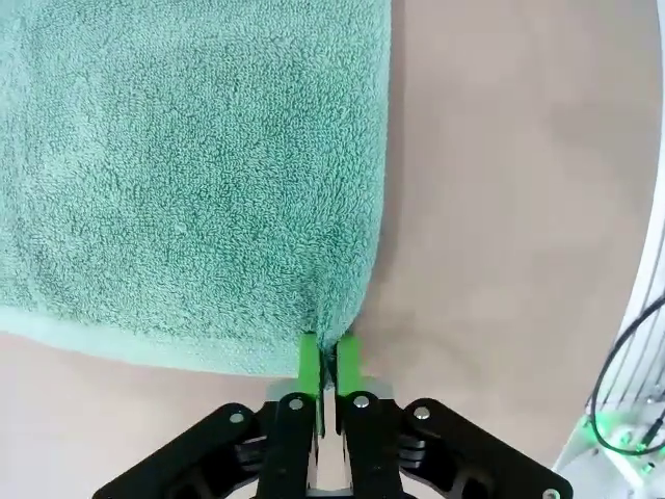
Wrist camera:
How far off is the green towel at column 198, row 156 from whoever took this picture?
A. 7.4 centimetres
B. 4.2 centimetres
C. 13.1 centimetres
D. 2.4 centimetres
C
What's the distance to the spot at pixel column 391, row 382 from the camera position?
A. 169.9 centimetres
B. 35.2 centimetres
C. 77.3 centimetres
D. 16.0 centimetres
D
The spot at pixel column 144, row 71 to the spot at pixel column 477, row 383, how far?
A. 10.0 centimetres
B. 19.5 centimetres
B
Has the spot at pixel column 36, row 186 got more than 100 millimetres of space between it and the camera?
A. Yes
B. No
A
